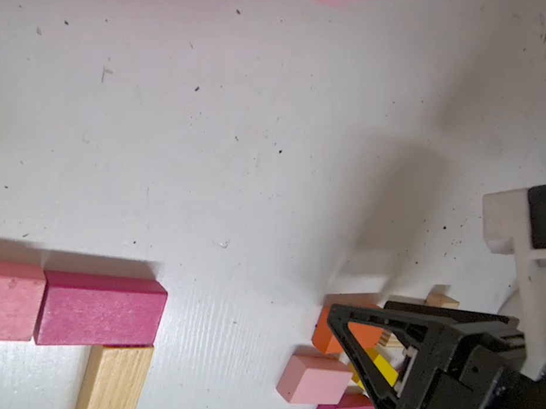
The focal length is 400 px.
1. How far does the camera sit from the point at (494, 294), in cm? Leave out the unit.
48.7
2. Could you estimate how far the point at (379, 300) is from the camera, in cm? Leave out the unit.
34.5
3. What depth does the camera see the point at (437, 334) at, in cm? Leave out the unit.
25.1
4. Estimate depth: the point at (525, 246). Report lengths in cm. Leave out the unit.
27.3
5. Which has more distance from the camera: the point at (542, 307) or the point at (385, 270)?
point at (385, 270)
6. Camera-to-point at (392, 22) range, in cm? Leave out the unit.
25.6
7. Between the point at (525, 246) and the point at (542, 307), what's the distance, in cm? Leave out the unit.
3.3
